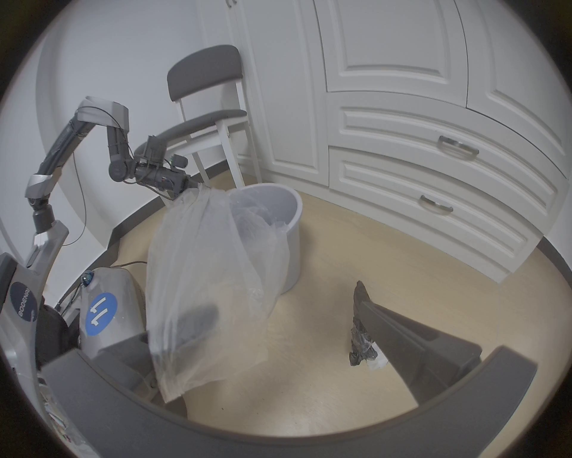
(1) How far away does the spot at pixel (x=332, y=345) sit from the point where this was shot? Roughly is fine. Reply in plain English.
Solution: The spot at pixel (x=332, y=345) is at a depth of 30 cm.
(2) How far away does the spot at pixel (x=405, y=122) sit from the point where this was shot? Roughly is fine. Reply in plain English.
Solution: The spot at pixel (x=405, y=122) is at a depth of 28 cm.
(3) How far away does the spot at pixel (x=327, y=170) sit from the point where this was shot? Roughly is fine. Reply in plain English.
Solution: The spot at pixel (x=327, y=170) is at a depth of 59 cm.
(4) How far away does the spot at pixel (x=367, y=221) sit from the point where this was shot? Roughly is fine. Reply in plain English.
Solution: The spot at pixel (x=367, y=221) is at a depth of 57 cm.
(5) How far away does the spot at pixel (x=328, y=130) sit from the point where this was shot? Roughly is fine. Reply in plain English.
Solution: The spot at pixel (x=328, y=130) is at a depth of 47 cm.
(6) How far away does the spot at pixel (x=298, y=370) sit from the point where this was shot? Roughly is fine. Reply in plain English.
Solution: The spot at pixel (x=298, y=370) is at a depth of 27 cm.
